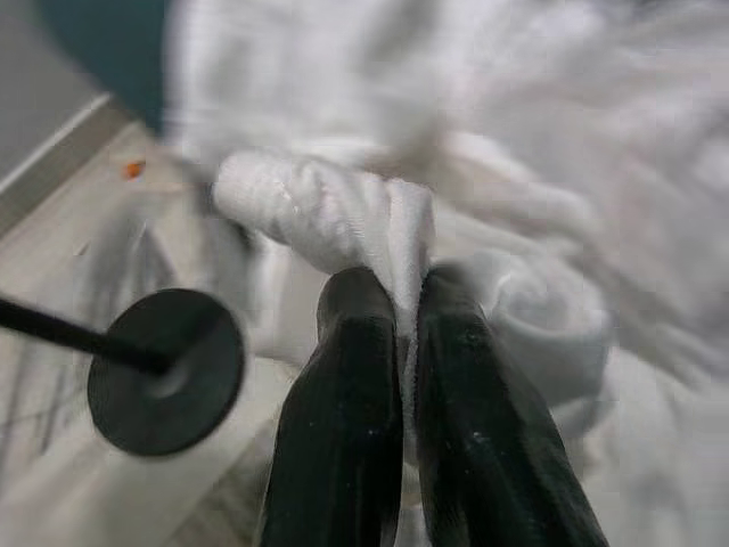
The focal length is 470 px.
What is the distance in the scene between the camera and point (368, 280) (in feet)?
0.264

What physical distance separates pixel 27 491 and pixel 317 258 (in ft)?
3.459

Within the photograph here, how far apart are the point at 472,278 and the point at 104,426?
93.7 centimetres

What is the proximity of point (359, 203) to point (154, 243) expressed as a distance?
98.9 centimetres

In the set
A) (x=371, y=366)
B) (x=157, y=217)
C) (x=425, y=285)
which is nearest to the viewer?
(x=371, y=366)

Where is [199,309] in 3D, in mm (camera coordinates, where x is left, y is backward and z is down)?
(317, -870, 70)

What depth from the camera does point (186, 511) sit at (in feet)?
2.606

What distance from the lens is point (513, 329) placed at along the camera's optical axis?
0.098 meters

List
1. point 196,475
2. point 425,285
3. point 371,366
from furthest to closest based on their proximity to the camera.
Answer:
point 196,475 → point 425,285 → point 371,366

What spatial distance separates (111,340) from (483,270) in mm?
785

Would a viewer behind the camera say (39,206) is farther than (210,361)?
Yes

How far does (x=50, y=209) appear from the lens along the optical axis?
41.67 inches

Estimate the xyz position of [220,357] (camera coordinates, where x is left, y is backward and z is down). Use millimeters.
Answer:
(267, -836, 155)

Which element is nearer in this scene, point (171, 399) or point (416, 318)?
point (416, 318)

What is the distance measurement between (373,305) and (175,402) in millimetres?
860

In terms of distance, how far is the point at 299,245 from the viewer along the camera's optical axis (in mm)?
94

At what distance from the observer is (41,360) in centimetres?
92.2

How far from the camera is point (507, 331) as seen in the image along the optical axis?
9.8cm

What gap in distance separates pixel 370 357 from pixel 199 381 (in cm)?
84.4

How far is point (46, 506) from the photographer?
0.834 meters

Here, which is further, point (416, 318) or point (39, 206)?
point (39, 206)

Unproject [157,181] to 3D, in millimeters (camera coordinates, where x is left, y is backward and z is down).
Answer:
(471, -1029, -205)

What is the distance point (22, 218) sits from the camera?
3.446ft
